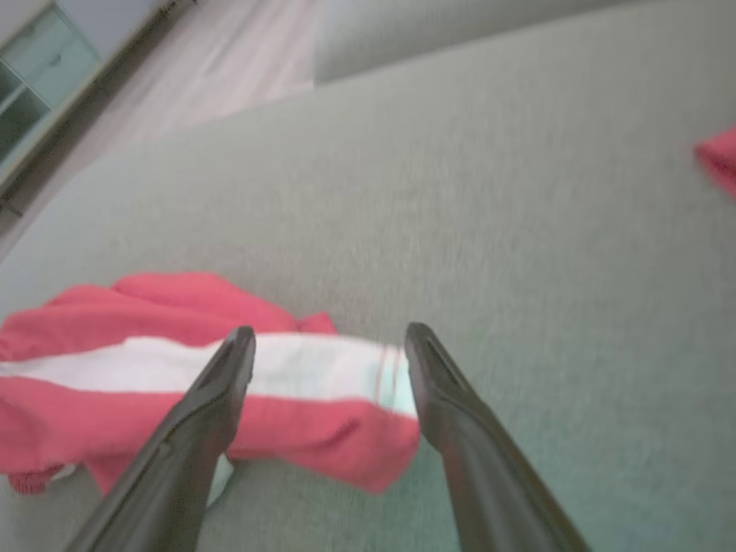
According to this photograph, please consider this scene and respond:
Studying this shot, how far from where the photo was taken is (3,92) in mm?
1611

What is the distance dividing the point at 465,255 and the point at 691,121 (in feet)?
0.413

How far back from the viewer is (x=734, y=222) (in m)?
0.163

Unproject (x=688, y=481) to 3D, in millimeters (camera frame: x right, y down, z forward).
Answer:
(103, 66, 124)

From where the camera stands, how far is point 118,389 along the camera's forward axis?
15.9 cm

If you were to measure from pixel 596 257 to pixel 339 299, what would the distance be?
11.9 cm

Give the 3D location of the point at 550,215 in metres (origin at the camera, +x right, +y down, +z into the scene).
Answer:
(0.086, -0.028, 0.192)

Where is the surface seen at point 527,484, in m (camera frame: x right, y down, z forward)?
(0.026, 0.034, 0.061)

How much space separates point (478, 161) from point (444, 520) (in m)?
0.183

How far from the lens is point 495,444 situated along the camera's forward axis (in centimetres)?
6.9

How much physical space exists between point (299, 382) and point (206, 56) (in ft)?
7.081

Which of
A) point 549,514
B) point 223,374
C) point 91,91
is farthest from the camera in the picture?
point 91,91

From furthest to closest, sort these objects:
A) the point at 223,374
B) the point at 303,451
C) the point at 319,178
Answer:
the point at 319,178, the point at 303,451, the point at 223,374

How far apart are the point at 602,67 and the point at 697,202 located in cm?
11.9

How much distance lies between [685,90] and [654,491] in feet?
0.654

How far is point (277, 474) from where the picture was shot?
0.167 m

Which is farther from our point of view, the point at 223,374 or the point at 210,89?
the point at 210,89

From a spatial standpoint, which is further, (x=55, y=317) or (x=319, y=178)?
(x=319, y=178)

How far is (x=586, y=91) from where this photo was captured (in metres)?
0.235

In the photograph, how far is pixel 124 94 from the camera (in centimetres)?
202.9

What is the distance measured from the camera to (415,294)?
191 millimetres

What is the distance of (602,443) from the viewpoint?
0.447 feet

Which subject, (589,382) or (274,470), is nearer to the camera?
(589,382)
